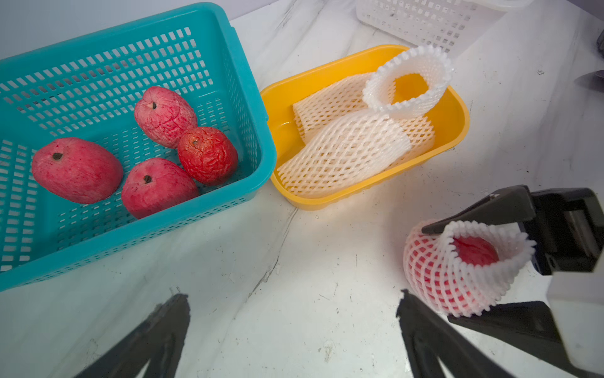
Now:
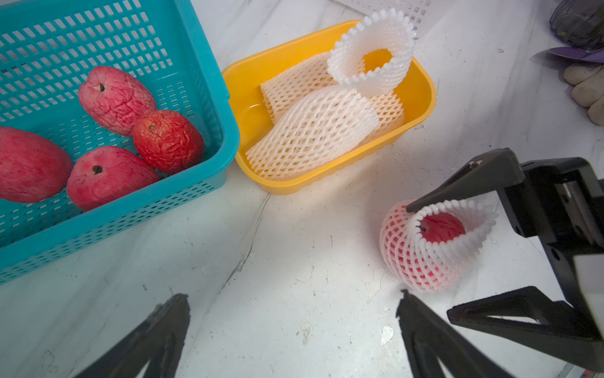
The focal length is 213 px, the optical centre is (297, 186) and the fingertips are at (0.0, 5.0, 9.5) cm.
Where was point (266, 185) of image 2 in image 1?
[295, 201]
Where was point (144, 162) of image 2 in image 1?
[186, 173]
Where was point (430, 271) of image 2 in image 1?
[461, 294]
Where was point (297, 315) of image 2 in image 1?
[319, 331]
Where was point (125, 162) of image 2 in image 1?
[171, 173]
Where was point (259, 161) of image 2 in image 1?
[290, 177]
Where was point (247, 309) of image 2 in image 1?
[271, 319]
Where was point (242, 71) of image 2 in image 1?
[277, 91]
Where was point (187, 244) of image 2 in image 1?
[218, 251]
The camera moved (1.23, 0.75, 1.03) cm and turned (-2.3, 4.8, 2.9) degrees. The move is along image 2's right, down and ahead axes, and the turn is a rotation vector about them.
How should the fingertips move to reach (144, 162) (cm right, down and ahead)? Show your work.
Same point in image 1: (186, 173)
Lens distortion: small
Corrected for the turn = (186, 173) rotated by (2.3, -4.8, -2.9) degrees = (161, 170)
Parallax in x = 161 - 144 = 17 px
Pixels from centre = 161 - 297 = -136 px
Depth = (focal length · move right - pixels from centre · move ahead) / parallax = (213 · 1.23 - (-136) · 1.03) / 17 = (261.99 - (-140.08)) / 17 = 402.07 / 17 = 23.7 cm
Right of the camera ≈ -17.1 cm
Down from the camera ≈ -2.5 cm
From the fingertips = (right, down, depth) - fingertips = (-17.1, -2.5, 23.7) - (0.0, 5.0, 9.5) = (-17.1, -7.5, 14.2) cm
Would closing now pinch that exact spot? no
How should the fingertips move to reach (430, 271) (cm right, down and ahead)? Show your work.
Same point in image 1: (461, 294)
Lens distortion: small
Corrected for the turn = (461, 294) rotated by (2.3, -4.8, -2.9) degrees = (436, 270)
Parallax in x = 436 - 430 = 6 px, too small to triangulate
Depth by eye ≈ 18.7 cm
Right of the camera ≈ 11.8 cm
Down from the camera ≈ 7.0 cm
From the fingertips = (right, down, depth) - fingertips = (11.8, 7.0, 18.7) - (0.0, 5.0, 9.5) = (11.8, 2.0, 9.2) cm
Would closing now pinch that exact spot? no
